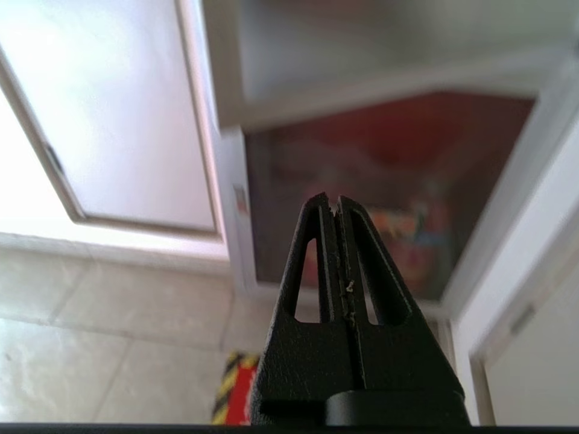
does point (11,119) sit further than 2.4 m away from the lens
Return a boolean.
false
What distance is there between point (477,220) and point (82,356) (metres)? Tell me briefly.
Somewhere around 1.25 m.
For this image, determine the depth of point (148,260). Answer in metres. Tell me briefly.
1.52 m from the camera.
What's the distance to point (477,220) from the camera position (metres)? Tell me briefly.
The depth is 0.91 m.
Could you estimate how far point (101,153) is from the camera (metres)? Tell me briefly.
Looks like 1.24 m.
Let me check the distance from point (193,281) to point (344,147). Answer in metres. Tell me briefly.
Roughly 0.90 m in a straight line.
Is it point (193,281) or point (344,147) that's closer to the camera? Tell me briefly.
Point (344,147) is in front.
